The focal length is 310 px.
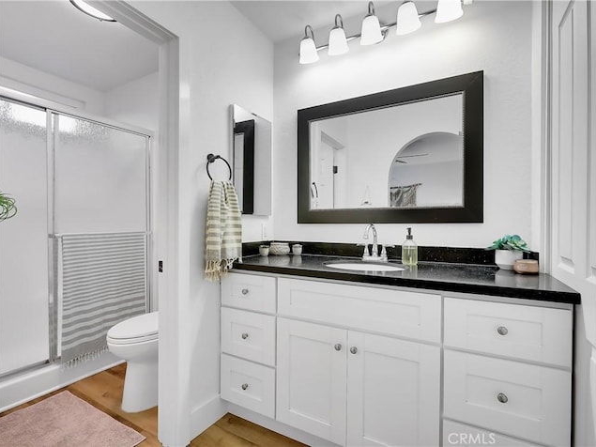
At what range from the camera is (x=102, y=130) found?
2449 millimetres

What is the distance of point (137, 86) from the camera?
298 cm

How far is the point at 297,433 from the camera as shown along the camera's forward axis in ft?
5.15

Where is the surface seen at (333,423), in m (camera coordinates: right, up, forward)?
(0.16, -0.91, 1.41)

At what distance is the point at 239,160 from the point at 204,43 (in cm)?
66

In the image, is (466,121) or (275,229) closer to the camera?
(466,121)

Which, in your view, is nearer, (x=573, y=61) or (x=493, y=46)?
(x=573, y=61)

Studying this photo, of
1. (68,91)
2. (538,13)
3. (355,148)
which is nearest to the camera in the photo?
(538,13)

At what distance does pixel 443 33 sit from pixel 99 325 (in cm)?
302

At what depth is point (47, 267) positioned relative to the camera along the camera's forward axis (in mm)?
2160

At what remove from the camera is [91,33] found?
2214 mm

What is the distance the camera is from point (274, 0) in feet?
5.99

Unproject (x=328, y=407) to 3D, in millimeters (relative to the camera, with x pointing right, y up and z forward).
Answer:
(139, -848, 1424)

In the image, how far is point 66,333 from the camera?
217cm

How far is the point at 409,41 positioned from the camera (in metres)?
1.80

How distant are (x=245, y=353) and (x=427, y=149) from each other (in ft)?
4.97

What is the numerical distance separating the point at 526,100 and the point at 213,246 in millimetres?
1727

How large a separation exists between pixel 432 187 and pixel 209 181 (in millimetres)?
1257

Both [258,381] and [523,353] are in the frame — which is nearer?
[523,353]

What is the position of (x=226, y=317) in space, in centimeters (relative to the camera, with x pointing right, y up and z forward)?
(-40, -53, 174)

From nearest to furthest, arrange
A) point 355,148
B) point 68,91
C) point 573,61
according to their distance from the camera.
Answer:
point 573,61, point 355,148, point 68,91

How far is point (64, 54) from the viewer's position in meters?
2.51

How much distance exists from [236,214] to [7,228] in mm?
1631
